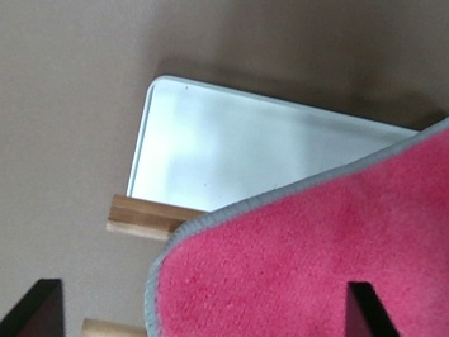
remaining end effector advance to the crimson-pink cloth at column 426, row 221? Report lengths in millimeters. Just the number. 51
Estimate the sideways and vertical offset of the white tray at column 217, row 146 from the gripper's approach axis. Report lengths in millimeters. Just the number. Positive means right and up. [-2, 27]
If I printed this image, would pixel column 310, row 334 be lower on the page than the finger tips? Yes
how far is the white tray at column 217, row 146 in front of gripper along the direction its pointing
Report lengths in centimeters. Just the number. 13.3
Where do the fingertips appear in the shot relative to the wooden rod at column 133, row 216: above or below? Below
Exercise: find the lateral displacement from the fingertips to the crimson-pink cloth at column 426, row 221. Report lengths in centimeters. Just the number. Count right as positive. 9.3
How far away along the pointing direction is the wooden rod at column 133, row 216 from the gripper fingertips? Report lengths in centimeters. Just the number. 3.0
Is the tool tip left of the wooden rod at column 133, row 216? No
